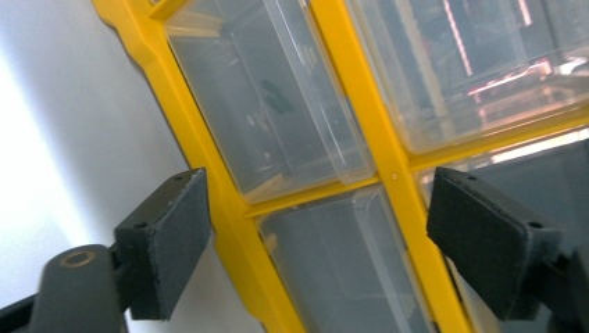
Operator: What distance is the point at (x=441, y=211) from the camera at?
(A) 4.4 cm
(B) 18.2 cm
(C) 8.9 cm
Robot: C
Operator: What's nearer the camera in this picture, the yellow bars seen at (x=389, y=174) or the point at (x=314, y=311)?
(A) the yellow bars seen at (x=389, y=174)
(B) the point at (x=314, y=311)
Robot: A
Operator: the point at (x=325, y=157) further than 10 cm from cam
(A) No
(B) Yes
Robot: B
